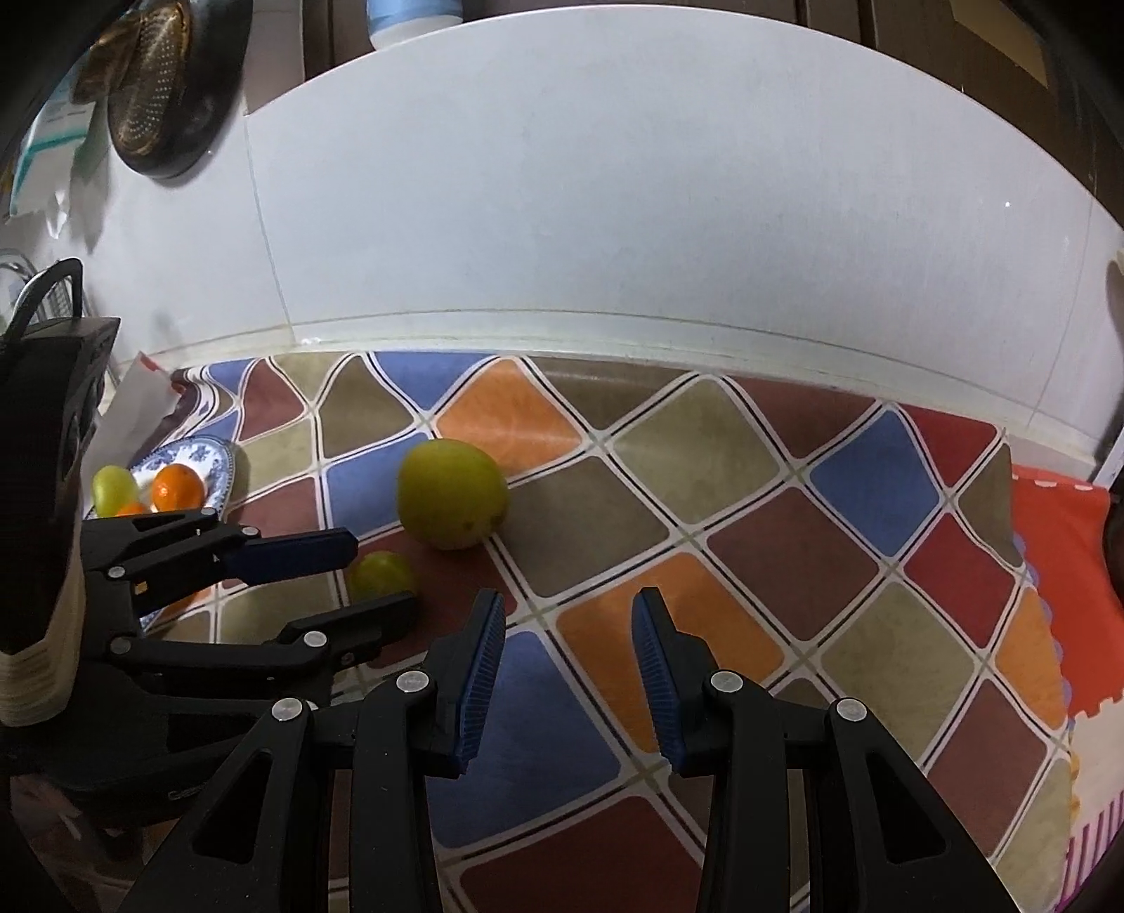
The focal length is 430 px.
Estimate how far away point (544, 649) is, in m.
0.156
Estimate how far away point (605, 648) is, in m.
0.155
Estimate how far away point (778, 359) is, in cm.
22.0
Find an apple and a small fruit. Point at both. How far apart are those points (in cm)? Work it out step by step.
Apple: pixel (451, 491), depth ≈ 16.6 cm
Small fruit: pixel (381, 572), depth ≈ 15.6 cm
Difference in the image plane ≈ 4.1 cm
Depth difference = 16.6 − 15.6 = 1.0 cm
Total distance = √(difference in the image plane² + depth difference²) = √(4.1² + 1.0²) = 4.2 cm
